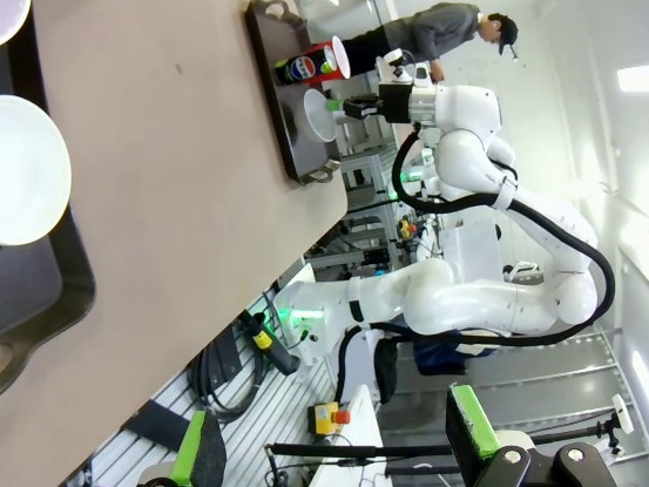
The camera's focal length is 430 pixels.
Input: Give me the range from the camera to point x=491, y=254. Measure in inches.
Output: about 91 inches
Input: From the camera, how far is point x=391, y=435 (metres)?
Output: about 3.60 metres
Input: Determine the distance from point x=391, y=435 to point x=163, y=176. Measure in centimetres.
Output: about 371 centimetres
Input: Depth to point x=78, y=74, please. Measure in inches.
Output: about 14 inches
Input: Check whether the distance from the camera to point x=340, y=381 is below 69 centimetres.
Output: nope
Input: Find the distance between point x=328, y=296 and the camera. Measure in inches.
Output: about 40 inches
